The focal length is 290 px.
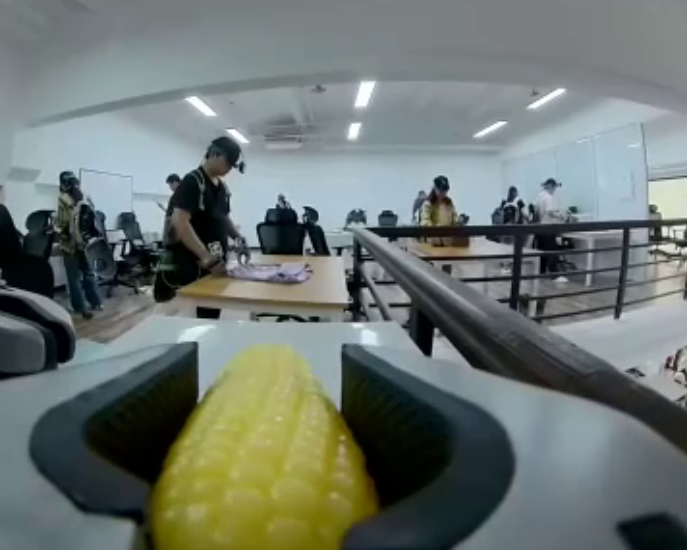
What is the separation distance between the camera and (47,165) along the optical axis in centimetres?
210.2

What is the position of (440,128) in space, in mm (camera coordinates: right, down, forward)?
(1776, -2402, 4604)

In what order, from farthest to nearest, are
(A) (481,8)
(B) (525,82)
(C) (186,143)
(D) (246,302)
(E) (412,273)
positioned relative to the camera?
(C) (186,143)
(B) (525,82)
(A) (481,8)
(D) (246,302)
(E) (412,273)

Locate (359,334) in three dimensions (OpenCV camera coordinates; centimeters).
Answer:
(1.9, 6.8, 34.4)

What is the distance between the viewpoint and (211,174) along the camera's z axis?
1647 millimetres

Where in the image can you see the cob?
[259, 508]

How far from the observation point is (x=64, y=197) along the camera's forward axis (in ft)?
6.795

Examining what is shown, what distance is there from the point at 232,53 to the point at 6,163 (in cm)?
273.3

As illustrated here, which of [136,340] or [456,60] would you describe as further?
[456,60]

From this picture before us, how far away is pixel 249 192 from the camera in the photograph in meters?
4.915

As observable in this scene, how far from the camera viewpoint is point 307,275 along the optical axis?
179.4cm

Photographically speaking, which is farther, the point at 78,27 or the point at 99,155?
the point at 99,155

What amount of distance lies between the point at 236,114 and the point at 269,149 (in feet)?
2.819

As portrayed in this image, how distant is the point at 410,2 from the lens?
1630 millimetres

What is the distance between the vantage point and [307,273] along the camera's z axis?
1821 mm

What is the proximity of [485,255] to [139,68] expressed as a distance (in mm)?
3298

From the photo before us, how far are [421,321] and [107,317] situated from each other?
3.248m

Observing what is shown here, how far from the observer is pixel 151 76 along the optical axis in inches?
64.32
